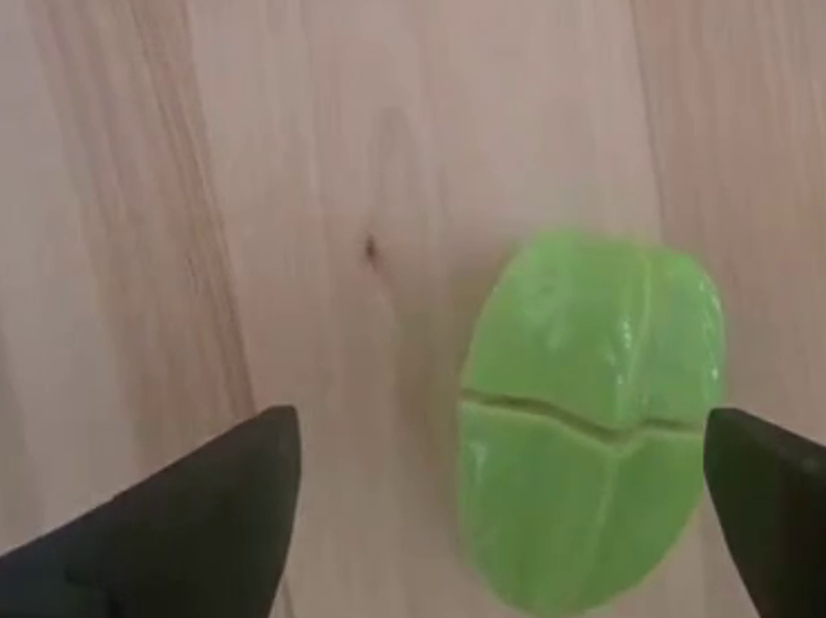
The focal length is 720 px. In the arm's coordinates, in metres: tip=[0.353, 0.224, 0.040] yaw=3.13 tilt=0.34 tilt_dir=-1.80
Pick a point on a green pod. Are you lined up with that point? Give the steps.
Green pod: pixel (599, 340)
Going straight down, the gripper lands at: (504, 416)
Error right in the image: about 0.016 m
Error up in the image: about 0.013 m
Image right, in the arm's axes = (cos(yaw), sin(yaw)) = (cos(3.13), sin(3.13)) = (-1.000, 0.012)
Image up, in the arm's axes = (-sin(yaw), cos(yaw)) = (-0.012, -1.000)
Move = error right * image right + error up * image up = 0.016 * (-1.000, 0.012) + 0.013 * (-0.012, -1.000) = (-0.016, -0.013) m
Goal = tip + move = (0.353, 0.224) + (-0.016, -0.013) = (0.337, 0.211) m
Length of the move = sqrt((-0.016)^2 + (-0.013)^2) = 0.021 m
Lined up (within 0.02 m)? 0.021 >= 0.02, so no
